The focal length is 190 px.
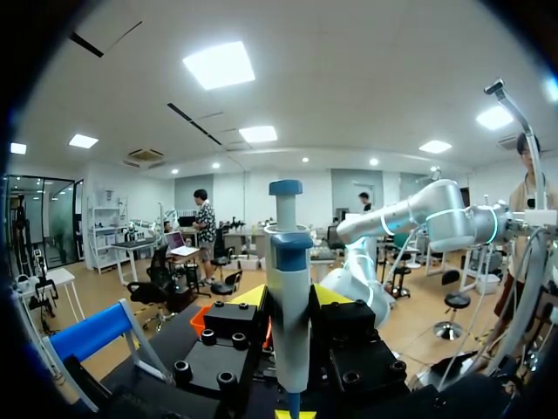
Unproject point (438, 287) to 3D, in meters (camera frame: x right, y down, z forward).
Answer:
(2.523, 1.157, 2.161)

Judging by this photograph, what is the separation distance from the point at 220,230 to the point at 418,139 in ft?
15.367

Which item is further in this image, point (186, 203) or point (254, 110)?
point (186, 203)

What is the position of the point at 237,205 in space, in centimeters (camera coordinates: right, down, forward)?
(-149.8, -38.1, 536.7)

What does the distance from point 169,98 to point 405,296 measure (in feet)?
13.603

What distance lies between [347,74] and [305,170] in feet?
12.767

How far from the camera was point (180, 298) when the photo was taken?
2.129 meters

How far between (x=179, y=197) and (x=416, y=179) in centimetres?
810.9

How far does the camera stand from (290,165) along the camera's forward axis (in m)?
4.951

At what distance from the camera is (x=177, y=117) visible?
6.632ft

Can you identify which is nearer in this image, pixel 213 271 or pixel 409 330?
pixel 409 330

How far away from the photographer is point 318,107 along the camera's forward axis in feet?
7.239

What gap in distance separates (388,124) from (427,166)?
9.764 feet

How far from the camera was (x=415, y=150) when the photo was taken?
336.9 centimetres

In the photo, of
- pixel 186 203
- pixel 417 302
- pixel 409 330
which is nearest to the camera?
pixel 409 330

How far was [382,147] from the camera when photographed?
350.1 centimetres

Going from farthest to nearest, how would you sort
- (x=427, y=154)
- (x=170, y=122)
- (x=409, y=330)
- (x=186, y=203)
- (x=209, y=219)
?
(x=186, y=203)
(x=427, y=154)
(x=209, y=219)
(x=170, y=122)
(x=409, y=330)

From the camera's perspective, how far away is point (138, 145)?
2.488m

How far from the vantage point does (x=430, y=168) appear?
4364 mm

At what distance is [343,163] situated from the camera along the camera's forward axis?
4.777m

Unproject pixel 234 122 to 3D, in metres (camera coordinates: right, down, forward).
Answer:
(-0.830, -1.499, 2.540)

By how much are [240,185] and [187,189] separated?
1.884 meters
